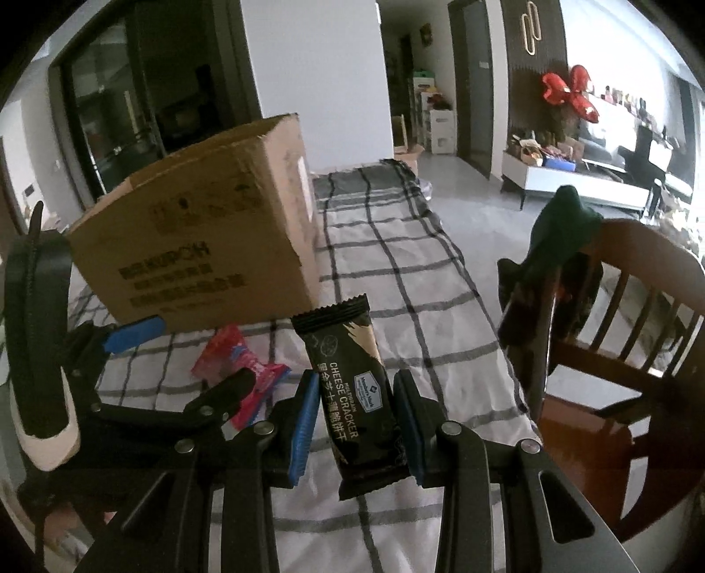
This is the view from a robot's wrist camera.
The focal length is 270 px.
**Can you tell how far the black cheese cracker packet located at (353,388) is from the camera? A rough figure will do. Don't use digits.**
one hundred eighteen millimetres

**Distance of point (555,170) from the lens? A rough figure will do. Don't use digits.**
one thousand four hundred sixty-nine millimetres

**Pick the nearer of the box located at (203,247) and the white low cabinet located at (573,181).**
the box

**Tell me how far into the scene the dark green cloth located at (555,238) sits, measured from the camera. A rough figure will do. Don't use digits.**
two hundred twenty-eight millimetres

